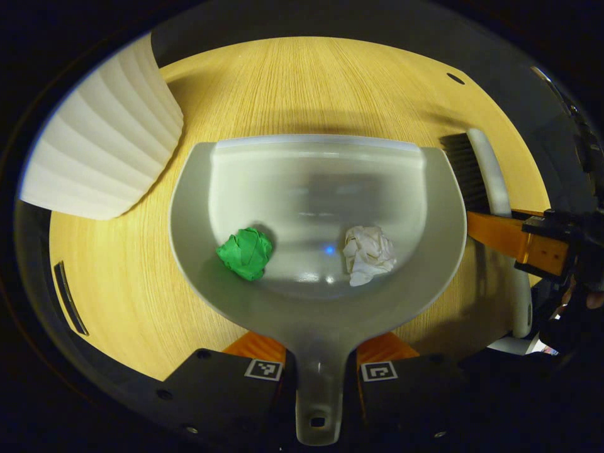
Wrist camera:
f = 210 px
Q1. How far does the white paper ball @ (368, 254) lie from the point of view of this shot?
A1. 5.0 inches

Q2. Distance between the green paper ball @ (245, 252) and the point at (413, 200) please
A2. 5.3 inches

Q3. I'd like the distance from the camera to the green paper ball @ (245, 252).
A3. 5.0 inches

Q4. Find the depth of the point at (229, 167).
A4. 5.9 inches

